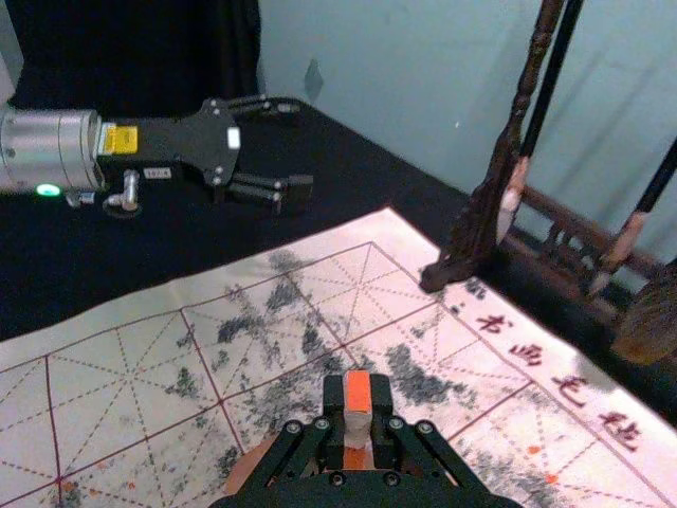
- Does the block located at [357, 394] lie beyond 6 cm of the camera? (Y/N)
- Y
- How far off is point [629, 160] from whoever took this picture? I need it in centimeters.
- Maybe 34.6 cm.
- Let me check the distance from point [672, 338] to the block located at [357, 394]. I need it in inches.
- Estimated: 7.4 in.
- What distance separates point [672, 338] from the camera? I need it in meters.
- Approximately 0.221 m.
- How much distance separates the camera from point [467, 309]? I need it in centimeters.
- 35.4 cm from the camera.
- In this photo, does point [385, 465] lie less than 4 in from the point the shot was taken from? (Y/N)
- N
